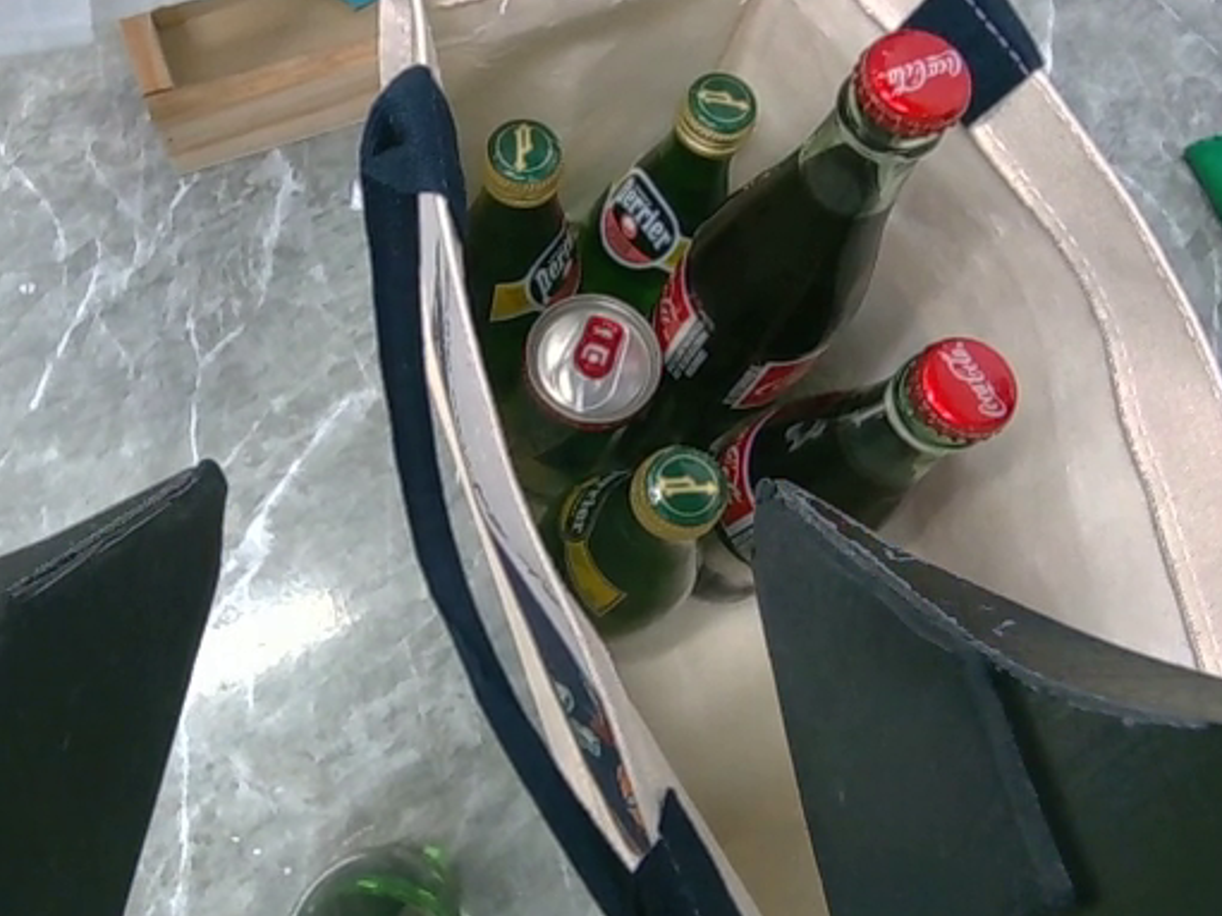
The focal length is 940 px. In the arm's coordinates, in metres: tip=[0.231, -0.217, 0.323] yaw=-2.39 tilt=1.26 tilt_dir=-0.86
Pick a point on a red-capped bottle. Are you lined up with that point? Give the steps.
Red-capped bottle: pixel (773, 273)
Where the gripper would land if lowered vertically: (432, 666)
Offset right in the image ≈ 0.095 m
Offset up in the image ≈ 0.100 m
Image right, in the arm's axes = (cos(yaw), sin(yaw)) = (cos(-2.39), sin(-2.39)) = (-0.731, -0.683)
Image up, in the arm's axes = (-sin(yaw), cos(yaw)) = (0.683, -0.731)
Move = offset right * image right + offset up * image up = 0.095 * (-0.731, -0.683) + 0.100 * (0.683, -0.731) = (-0.001, -0.138) m
Target = tip + move = (0.231, -0.217) + (-0.001, -0.138) = (0.230, -0.355) m
Distance to move = sqrt((-0.001)^2 + (-0.138)^2) = 0.138 m
Lined up (within 0.02 m)? 0.138 >= 0.02, so no
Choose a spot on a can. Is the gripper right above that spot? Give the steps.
Can: pixel (591, 367)
Where the gripper would land if lowered vertically: (432, 666)
Offset right in the image ≈ 0.052 m
Offset up in the image ≈ 0.098 m
Image right, in the arm's axes = (cos(yaw), sin(yaw)) = (cos(-2.39), sin(-2.39)) = (-0.731, -0.683)
Image up, in the arm's axes = (-sin(yaw), cos(yaw)) = (0.683, -0.731)
Move = offset right * image right + offset up * image up = 0.052 * (-0.731, -0.683) + 0.098 * (0.683, -0.731) = (0.029, -0.107) m
Target = tip + move = (0.231, -0.217) + (0.029, -0.107) = (0.260, -0.324) m
Distance to move = sqrt(0.029^2 + (-0.107)^2) = 0.111 m
Lined up (within 0.02 m)? 0.111 >= 0.02, so no
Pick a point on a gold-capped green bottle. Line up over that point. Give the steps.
Gold-capped green bottle: pixel (517, 249)
Where the gripper would land if lowered vertically: (432, 666)
Offset right in the image ≈ 0.022 m
Offset up in the image ≈ 0.139 m
Image right, in the arm's axes = (cos(yaw), sin(yaw)) = (cos(-2.39), sin(-2.39)) = (-0.731, -0.683)
Image up, in the arm's axes = (-sin(yaw), cos(yaw)) = (0.683, -0.731)
Move = offset right * image right + offset up * image up = 0.022 * (-0.731, -0.683) + 0.139 * (0.683, -0.731) = (0.079, -0.117) m
Target = tip + move = (0.231, -0.217) + (0.079, -0.117) = (0.310, -0.334) m
Distance to move = sqrt(0.079^2 + (-0.117)^2) = 0.141 m
Lined up already (within 0.02 m)? 0.141 >= 0.02, so no
